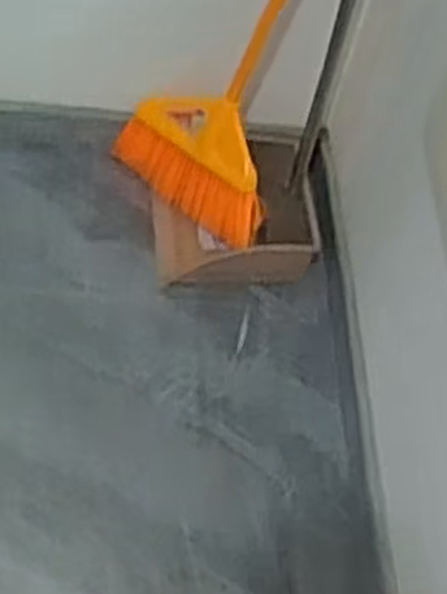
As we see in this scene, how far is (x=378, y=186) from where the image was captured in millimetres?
1478

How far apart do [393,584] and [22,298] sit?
2.399 feet

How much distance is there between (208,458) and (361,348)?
0.283 meters

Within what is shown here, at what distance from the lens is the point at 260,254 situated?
1658 millimetres

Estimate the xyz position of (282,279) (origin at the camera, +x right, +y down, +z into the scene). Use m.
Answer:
(0.096, -0.028, 1.661)

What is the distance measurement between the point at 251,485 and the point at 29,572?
0.347 m

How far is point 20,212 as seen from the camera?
1.702 metres

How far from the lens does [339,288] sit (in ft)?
5.389

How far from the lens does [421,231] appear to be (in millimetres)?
1292

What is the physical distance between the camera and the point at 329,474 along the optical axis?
1.438m

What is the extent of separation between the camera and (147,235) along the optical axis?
169.9 centimetres

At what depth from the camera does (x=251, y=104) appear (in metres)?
1.762

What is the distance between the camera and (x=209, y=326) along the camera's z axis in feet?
5.312

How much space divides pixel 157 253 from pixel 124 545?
531 millimetres

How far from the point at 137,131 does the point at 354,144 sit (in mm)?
389

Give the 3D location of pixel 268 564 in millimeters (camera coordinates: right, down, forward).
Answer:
(62, 373, 1361)

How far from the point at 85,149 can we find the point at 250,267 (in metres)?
0.398

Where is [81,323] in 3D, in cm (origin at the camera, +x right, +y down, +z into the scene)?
(-23.4, 4.4, 159.7)
